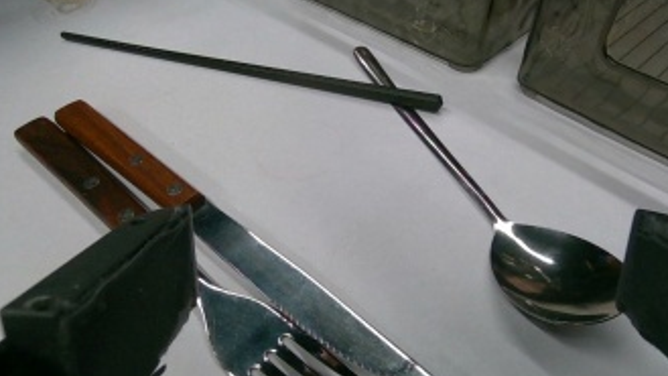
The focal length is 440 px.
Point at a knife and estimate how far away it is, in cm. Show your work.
Location: (303, 299)
Opposite edges: (230, 265), (255, 235)
Apparent span = √((255 - 230)² + (265 - 235)²) = 39 px
Real span ≈ 1.4 cm
Distance = focal length · real span / apparent span = 440 · 1.4 / 39 = 15.8 cm
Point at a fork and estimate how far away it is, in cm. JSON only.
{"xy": [254, 338], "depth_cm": 13.8}
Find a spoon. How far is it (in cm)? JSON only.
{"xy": [557, 273], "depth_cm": 14.0}
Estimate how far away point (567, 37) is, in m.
0.18
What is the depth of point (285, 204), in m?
0.18
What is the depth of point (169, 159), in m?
0.20
